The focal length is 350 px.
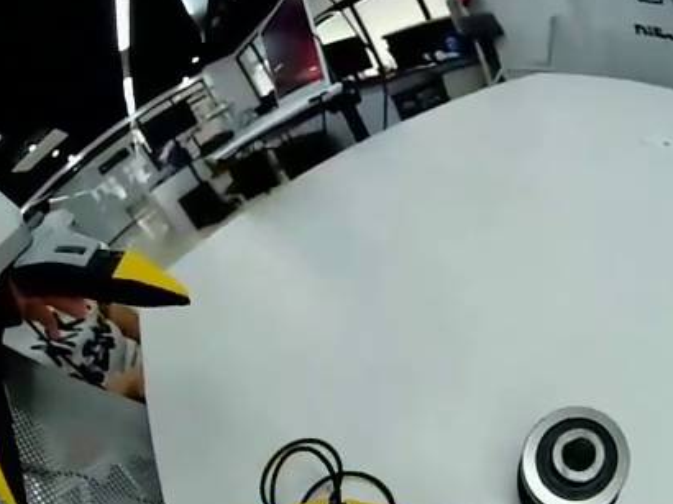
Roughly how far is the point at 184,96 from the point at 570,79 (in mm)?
4862

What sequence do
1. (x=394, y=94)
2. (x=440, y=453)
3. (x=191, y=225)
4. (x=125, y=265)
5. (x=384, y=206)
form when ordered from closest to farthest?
(x=440, y=453)
(x=125, y=265)
(x=384, y=206)
(x=394, y=94)
(x=191, y=225)

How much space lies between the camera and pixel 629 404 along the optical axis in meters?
0.10

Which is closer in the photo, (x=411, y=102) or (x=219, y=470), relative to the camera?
(x=219, y=470)

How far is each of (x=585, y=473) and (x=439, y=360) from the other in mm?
96

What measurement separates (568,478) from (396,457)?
0.07 meters

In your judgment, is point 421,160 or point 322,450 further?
point 421,160

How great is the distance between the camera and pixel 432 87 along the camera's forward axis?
193.5cm

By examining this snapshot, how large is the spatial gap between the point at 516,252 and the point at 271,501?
207mm

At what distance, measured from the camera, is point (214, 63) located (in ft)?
14.00

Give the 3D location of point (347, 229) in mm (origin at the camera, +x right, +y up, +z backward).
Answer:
(10, 22, -333)

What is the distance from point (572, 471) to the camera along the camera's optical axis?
2.97 inches

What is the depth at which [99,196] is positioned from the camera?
4186 mm

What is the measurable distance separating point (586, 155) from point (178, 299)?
39.5 cm

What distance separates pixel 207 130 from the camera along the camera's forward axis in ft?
13.07

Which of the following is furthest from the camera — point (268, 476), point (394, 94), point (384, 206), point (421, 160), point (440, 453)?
point (394, 94)

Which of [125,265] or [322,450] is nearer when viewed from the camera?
[322,450]

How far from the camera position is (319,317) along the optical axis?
234 millimetres

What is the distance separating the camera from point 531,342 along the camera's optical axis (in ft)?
0.49

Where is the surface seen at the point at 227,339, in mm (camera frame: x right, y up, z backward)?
(-87, -66, -259)

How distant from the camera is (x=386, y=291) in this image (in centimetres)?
22.8

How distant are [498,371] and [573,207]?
168 mm

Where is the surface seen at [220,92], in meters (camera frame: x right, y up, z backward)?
(-1.615, 2.378, -4.482)
